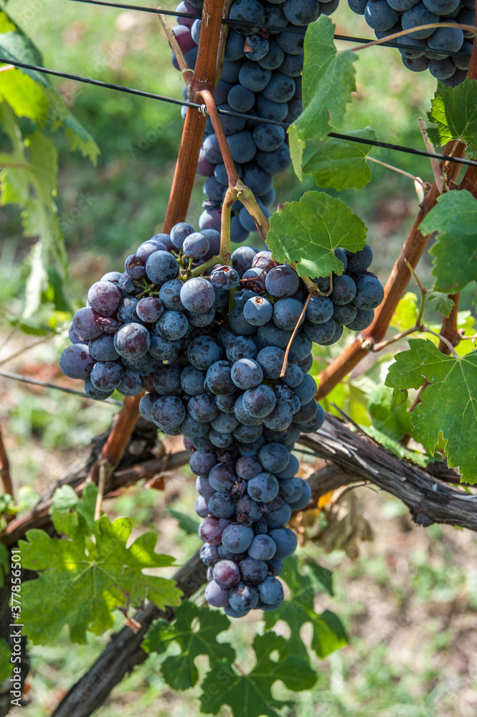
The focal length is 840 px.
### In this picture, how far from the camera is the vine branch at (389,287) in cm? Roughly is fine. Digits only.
42

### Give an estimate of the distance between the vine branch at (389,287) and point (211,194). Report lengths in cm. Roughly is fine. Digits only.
10

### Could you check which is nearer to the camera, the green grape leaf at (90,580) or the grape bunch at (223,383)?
grape bunch

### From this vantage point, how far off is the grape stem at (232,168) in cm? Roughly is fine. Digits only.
35

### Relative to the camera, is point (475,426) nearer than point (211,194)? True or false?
true

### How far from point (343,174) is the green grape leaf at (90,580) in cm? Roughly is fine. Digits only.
24

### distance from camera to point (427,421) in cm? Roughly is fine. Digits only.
37

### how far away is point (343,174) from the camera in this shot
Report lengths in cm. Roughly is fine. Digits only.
37

